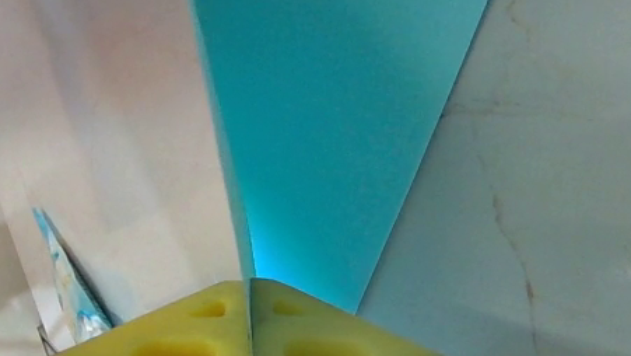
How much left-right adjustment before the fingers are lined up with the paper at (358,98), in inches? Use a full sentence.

To be in line with the paper at (358,98), the fingertips should slide 1 in right.

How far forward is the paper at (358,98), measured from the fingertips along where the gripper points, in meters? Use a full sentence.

Projected onto the approach axis, the distance from the fingertips to the paper at (358,98) comes to 0.04 m.

